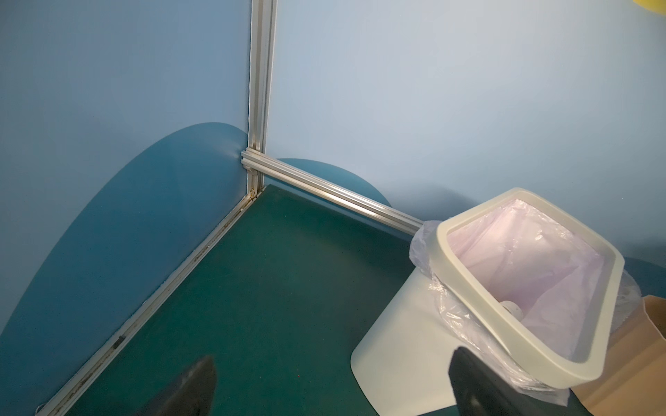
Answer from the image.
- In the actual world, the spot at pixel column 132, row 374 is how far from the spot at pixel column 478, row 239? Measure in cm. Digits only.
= 52.1
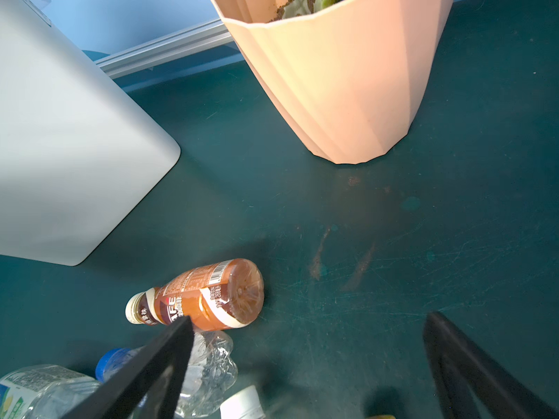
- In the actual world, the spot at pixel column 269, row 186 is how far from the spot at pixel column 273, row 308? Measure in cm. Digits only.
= 14.4
